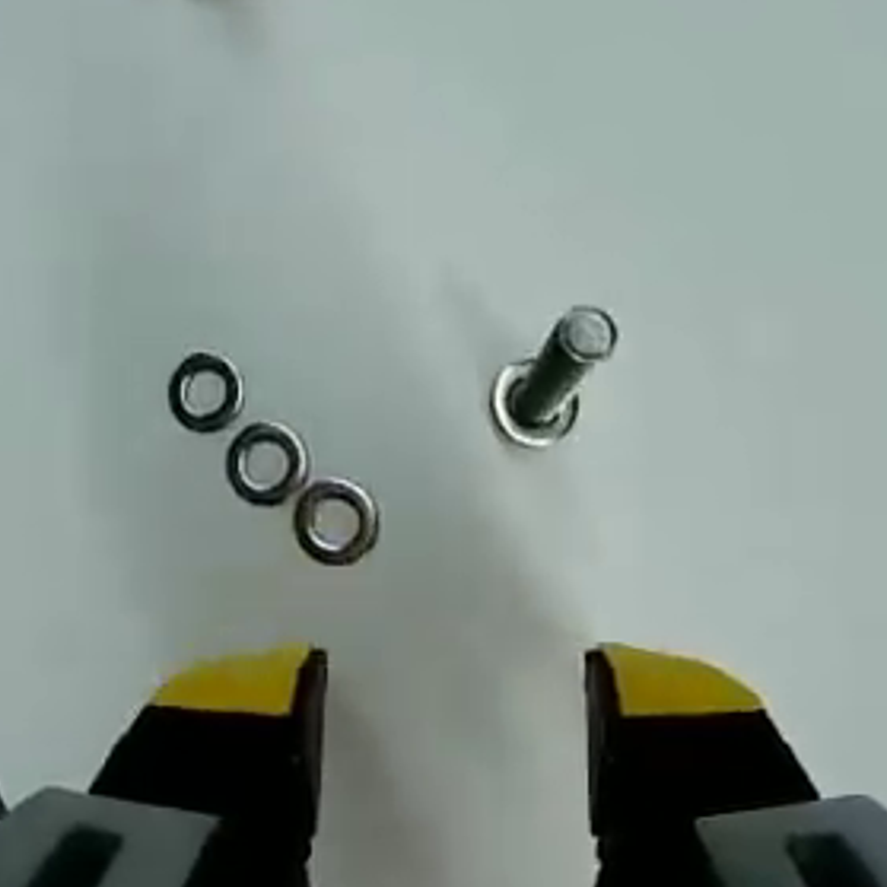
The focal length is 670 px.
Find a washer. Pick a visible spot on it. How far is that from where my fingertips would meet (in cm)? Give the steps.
Where the fingertips would meet: pixel (484, 630), depth ≈ 12.8 cm
Washer: pixel (268, 491), depth ≈ 14.8 cm
Forward = object depth − fingertip depth = 14.8 − 12.8 = 2.0 cm
Right of the fingertips ≈ -4.8 cm
Down from the fingertips ≈ -2.5 cm
Total distance = √(forward² + right² + down²) = √(2.0² + (-4.8)² + (-2.5)²) = 5.8 cm
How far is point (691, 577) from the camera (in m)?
0.143
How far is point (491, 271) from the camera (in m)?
0.162
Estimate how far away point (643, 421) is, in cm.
15.2
